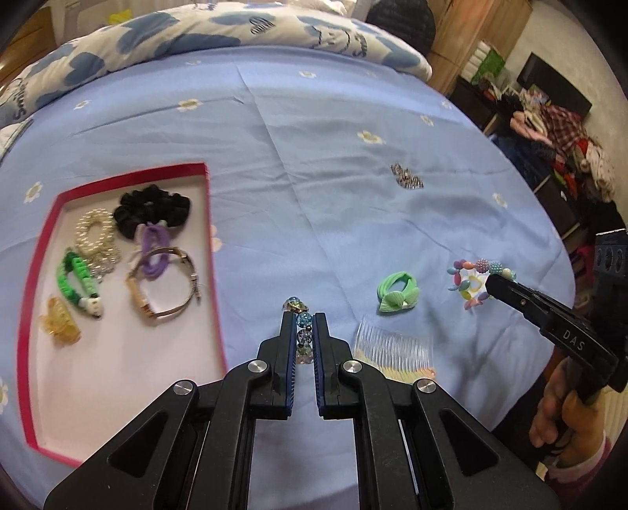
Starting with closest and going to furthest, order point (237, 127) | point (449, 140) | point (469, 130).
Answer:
point (237, 127) < point (449, 140) < point (469, 130)

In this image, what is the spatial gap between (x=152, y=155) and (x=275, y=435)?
0.349 metres

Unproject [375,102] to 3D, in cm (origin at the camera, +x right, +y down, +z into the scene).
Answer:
(18.2, -39.1, 49.6)

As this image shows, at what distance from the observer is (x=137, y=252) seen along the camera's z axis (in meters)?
0.179

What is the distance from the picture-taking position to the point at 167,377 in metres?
0.147

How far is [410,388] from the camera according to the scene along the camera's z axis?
70 mm

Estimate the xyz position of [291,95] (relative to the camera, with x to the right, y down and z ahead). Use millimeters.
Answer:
(-22, -327, 409)

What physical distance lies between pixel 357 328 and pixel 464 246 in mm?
217

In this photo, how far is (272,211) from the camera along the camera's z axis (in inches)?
9.97

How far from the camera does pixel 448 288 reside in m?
0.240

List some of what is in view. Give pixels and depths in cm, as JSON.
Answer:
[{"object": "tray", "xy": [118, 377], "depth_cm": 13.4}]

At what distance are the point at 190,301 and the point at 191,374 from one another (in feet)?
0.199

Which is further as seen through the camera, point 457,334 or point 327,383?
point 457,334

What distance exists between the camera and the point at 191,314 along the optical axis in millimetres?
178

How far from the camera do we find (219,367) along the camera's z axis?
0.528 ft

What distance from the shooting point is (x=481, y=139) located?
0.593 metres

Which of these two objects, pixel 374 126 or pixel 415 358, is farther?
pixel 374 126

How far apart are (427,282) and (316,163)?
20.7 cm
